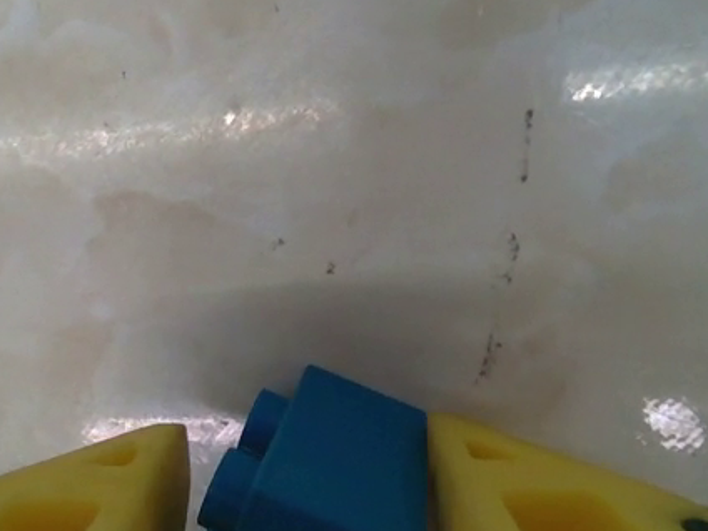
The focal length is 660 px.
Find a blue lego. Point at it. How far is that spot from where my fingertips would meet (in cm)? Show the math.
Where the fingertips would meet: at (298, 454), depth ≈ 9.3 cm
Blue lego: at (321, 483), depth ≈ 7.5 cm
Forward = object depth - fingertip depth = 7.5 - 9.3 = -1.8 cm
Right of the fingertips ≈ 0.2 cm
Down from the fingertips ≈ -0.3 cm
Straight-line distance = √(forward² + right² + down²) = √((-1.8)² + 0.2² + (-0.3)²) = 1.8 cm
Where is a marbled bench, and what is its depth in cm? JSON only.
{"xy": [294, 49], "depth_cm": 8.9}
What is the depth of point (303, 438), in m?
0.081
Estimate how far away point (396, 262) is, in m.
0.092
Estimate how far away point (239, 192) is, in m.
0.095
